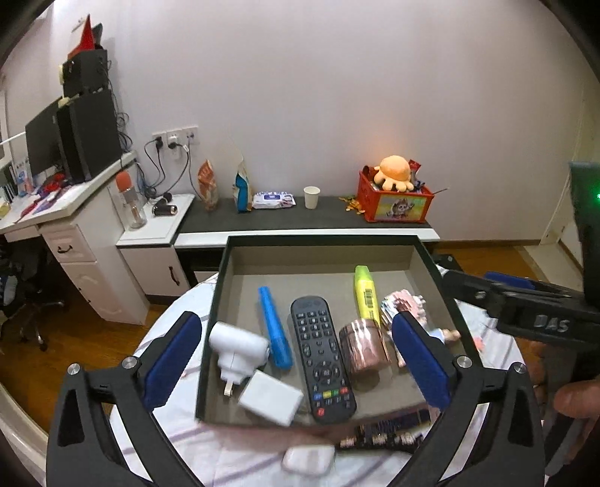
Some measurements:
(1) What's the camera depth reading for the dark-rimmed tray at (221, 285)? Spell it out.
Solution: Twenty-six centimetres
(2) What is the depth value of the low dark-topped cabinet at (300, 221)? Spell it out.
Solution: Ninety-eight centimetres
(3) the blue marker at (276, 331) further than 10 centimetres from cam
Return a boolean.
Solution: True
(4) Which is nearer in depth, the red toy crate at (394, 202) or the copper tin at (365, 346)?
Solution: The copper tin
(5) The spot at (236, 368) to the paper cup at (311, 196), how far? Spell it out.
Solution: Ninety-one centimetres
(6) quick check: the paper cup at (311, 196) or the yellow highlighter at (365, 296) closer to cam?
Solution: The yellow highlighter
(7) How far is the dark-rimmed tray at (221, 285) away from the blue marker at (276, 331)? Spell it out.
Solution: Eight centimetres
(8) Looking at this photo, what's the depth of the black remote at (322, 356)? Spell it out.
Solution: Twenty-two centimetres
